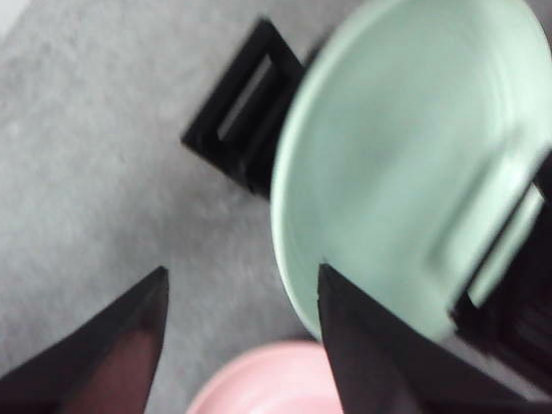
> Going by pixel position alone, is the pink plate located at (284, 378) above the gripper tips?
no
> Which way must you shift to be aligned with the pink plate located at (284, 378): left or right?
right
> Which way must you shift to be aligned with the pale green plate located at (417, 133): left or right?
right
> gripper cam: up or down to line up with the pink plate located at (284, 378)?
down
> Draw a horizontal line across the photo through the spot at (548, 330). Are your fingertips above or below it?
above
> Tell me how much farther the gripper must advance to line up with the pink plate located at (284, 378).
around 142 millimetres
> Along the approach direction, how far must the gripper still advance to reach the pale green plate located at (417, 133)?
around 131 millimetres
